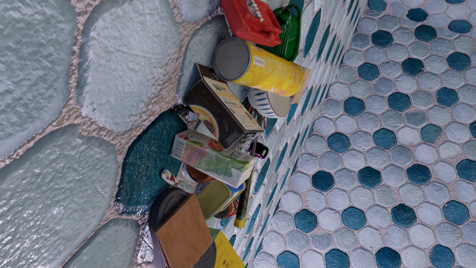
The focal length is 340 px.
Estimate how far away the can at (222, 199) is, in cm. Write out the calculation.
Edge pixels: (206, 220), (244, 182)
True size ~ 11.6 cm
Apparent size = sqrt((244 - 206)**2 + (220 - 182)**2) = 54 px
Depth = focal length * true size / apparent size = 340 * 11.6 / 54 = 73.0 cm
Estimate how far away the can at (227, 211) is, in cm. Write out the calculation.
Edge pixels: (215, 217), (238, 200)
True size ~ 7.5 cm
Apparent size = sqrt((238 - 215)**2 + (217 - 200)**2) = 29 px
Depth = focal length * true size / apparent size = 340 * 7.5 / 29 = 87.9 cm
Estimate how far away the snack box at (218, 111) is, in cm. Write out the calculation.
Edge pixels: (196, 64), (259, 134)
True size ~ 14.8 cm
Apparent size = sqrt((259 - 196)**2 + (134 - 64)**2) = 94 px
Depth = focal length * true size / apparent size = 340 * 14.8 / 94 = 53.5 cm
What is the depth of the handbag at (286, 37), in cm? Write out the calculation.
Edge pixels: (297, 5), (275, 54)
True size ~ 11.6 cm
Apparent size = sqrt((297 - 275)**2 + (54 - 5)**2) = 54 px
Depth = focal length * true size / apparent size = 340 * 11.6 / 54 = 73.0 cm
